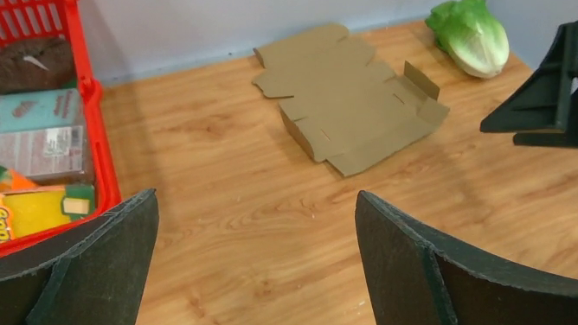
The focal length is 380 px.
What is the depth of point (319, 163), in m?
0.600
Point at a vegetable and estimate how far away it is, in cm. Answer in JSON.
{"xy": [470, 34], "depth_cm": 70.0}
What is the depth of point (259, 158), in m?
0.599
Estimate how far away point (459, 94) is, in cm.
71.2
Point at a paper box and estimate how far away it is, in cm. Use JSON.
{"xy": [361, 110], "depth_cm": 67.4}
